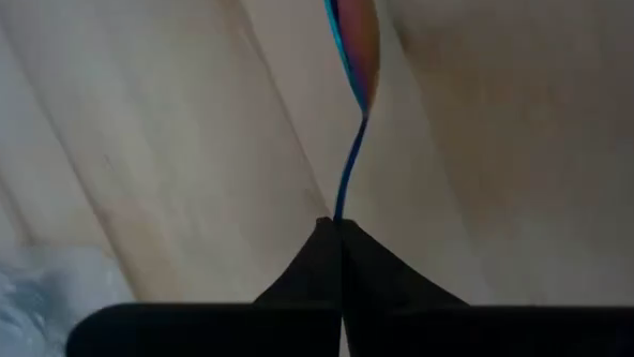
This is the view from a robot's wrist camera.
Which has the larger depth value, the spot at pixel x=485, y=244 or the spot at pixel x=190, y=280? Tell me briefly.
The spot at pixel x=190, y=280, by depth.

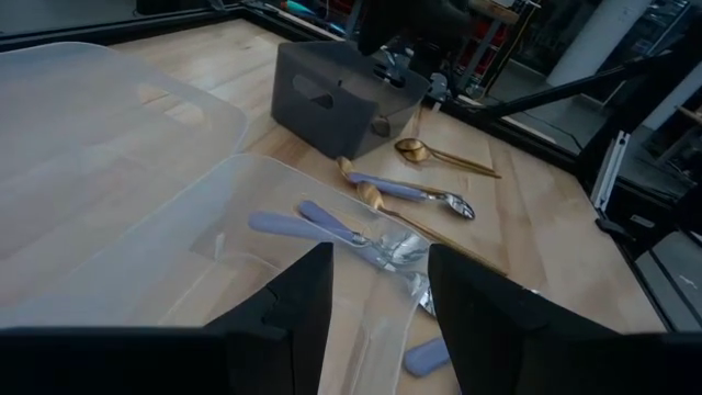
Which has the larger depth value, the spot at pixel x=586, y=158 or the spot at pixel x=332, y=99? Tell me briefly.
The spot at pixel x=586, y=158, by depth.

